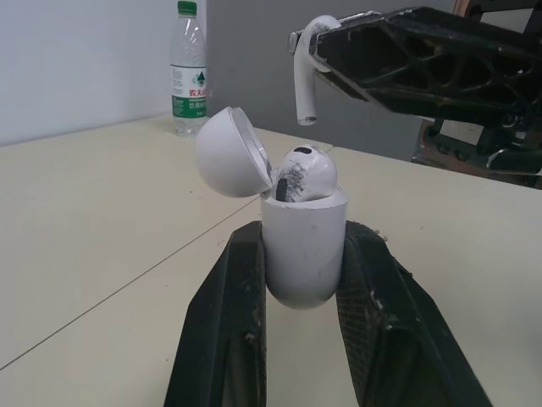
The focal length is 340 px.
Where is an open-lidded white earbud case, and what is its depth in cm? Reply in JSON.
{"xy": [303, 201], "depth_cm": 7.3}
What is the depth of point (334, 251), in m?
0.075
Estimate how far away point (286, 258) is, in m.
0.075
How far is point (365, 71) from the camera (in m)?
0.083
